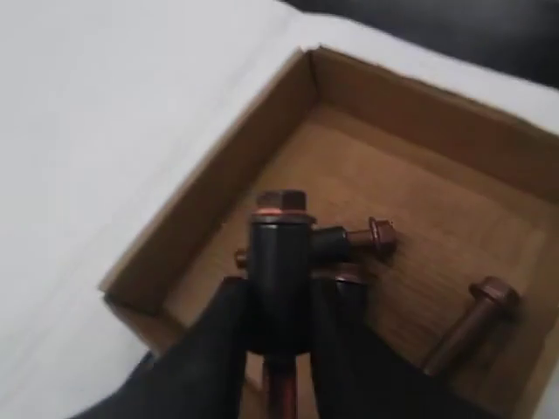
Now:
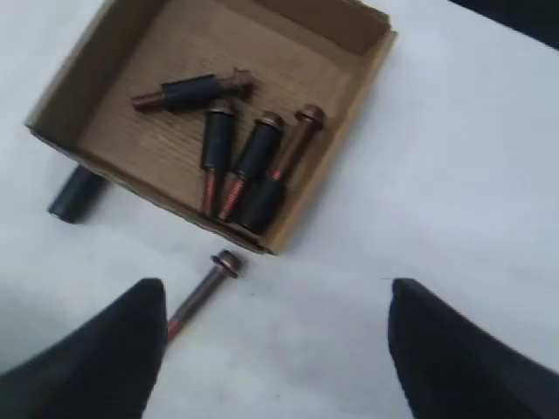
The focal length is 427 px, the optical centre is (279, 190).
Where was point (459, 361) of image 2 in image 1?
on the gripper
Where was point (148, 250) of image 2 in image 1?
out of view
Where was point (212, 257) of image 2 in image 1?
out of view
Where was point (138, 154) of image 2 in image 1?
hidden
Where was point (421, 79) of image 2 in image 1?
out of view
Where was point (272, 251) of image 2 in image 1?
out of view
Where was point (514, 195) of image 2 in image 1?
out of view
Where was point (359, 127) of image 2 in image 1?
out of view
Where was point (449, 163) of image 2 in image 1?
out of view
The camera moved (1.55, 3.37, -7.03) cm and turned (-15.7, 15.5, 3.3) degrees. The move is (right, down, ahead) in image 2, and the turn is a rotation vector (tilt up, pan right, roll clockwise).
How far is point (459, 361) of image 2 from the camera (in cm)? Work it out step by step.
Same point in image 1: it moves with the camera, so can't triangulate
Depth ~ 8.1 cm
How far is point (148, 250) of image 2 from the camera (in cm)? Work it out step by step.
Same point in image 1: out of view, so can't triangulate
Depth ~ 26.2 cm
